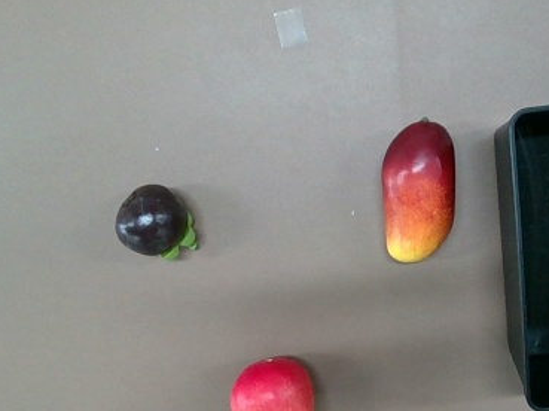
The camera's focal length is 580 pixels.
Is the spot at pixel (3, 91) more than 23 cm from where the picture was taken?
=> yes
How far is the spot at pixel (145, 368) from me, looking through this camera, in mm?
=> 580 mm
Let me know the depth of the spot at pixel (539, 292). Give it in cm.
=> 51.2 cm
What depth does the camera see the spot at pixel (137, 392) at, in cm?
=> 58.4 cm
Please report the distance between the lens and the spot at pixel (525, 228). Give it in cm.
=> 51.0 cm
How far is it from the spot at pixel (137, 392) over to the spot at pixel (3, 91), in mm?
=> 308 mm
